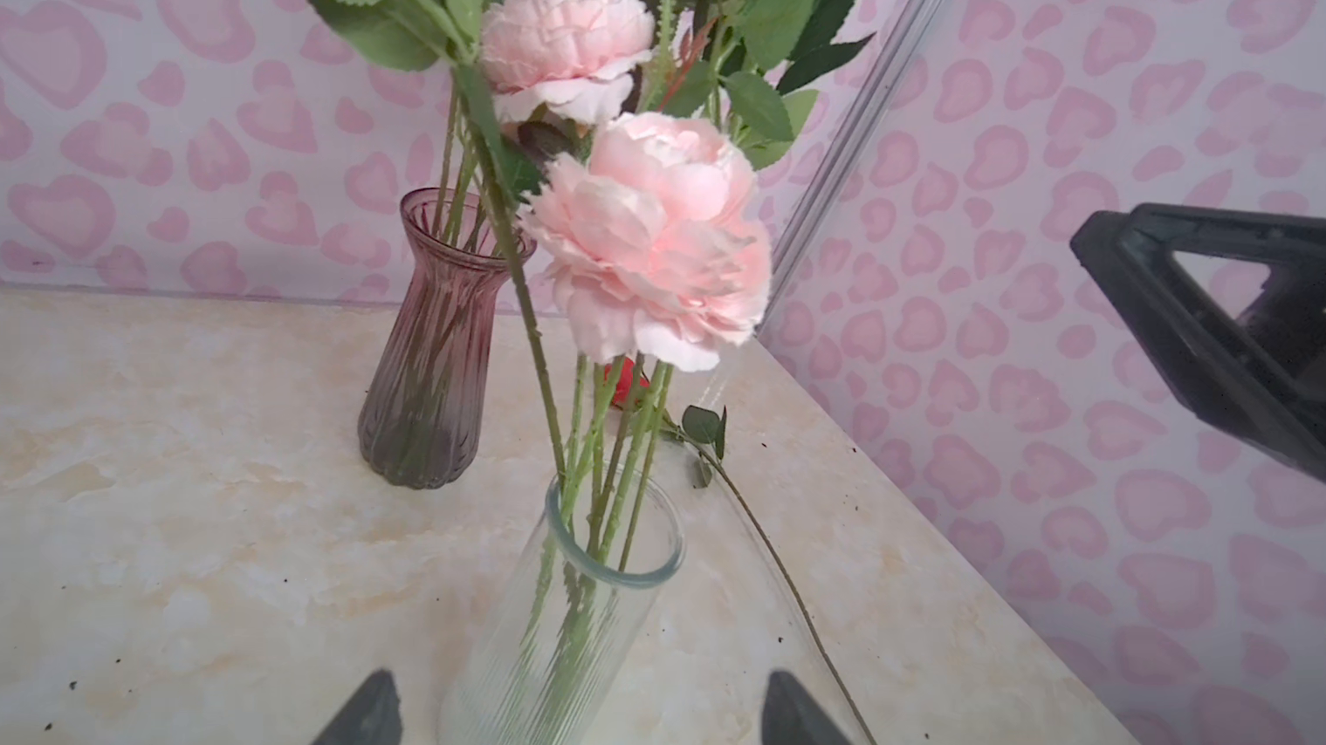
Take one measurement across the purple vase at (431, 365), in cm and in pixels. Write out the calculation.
Real size ≈ 21.9 cm
Edge pixels: (408, 486), (463, 201)
Size in the image = sqrt((463 - 408)^2 + (486 - 201)^2) = 290 px
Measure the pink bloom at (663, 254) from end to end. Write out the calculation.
Real size ≈ 7.0 cm
Edge pixels: (603, 125), (714, 365)
Size in the image = sqrt((714 - 603)^2 + (365 - 125)^2) = 264 px
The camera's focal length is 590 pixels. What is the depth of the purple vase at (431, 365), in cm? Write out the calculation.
Depth = focal length * real size / size in the image = 590 * 21.9 / 290 = 44.6 cm
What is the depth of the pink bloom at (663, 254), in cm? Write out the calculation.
Depth = focal length * real size / size in the image = 590 * 7.0 / 264 = 15.6 cm
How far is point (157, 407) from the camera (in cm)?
47.1
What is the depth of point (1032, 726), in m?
0.53
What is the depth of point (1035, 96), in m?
0.68
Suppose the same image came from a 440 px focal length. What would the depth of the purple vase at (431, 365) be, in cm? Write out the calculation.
Depth = focal length * real size / size in the image = 440 * 21.9 / 290 = 33.2 cm
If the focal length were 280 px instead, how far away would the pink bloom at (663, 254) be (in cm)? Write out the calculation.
Depth = focal length * real size / size in the image = 280 * 7.0 / 264 = 7.4 cm
